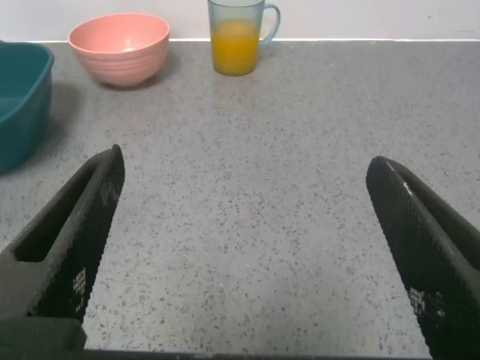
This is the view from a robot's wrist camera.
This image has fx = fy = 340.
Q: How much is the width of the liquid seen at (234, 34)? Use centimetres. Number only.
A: 7.0
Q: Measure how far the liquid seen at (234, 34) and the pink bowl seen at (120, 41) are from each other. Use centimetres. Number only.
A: 19.4
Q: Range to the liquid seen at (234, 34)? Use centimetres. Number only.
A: 48.7
